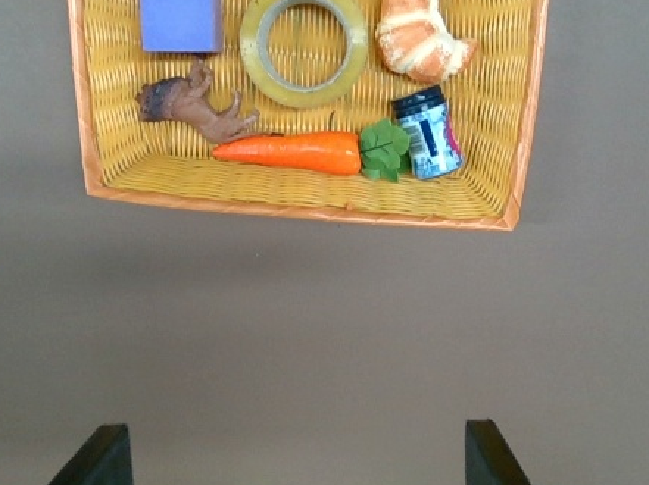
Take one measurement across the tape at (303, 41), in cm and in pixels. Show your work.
Physical size ≈ 11.1 cm
Edges: (240, 41), (367, 41)
Size in the image = 367 − 240 = 127 px
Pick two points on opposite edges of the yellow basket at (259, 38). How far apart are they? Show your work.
Physical size ≈ 39.8 cm
Edges: (71, 27), (542, 55)
Size in the image = √((542 − 71)² + (55 − 27)²) = 472 px
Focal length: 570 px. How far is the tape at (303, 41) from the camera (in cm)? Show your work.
Distance from the camera = focal length × physical size / size in the image = 570 × 11.1 / 127 = 49.8 cm
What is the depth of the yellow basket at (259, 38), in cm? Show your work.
Distance from the camera = focal length × physical size / size in the image = 570 × 39.8 / 472 = 48.1 cm
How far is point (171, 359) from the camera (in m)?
0.617
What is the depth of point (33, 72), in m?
0.546
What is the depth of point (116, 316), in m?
0.606
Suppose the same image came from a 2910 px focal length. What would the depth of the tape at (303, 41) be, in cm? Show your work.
Distance from the camera = focal length × physical size / size in the image = 2910 × 11.1 / 127 = 254.3 cm
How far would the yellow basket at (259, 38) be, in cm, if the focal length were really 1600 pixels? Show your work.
Distance from the camera = focal length × physical size / size in the image = 1600 × 39.8 / 472 = 134.9 cm
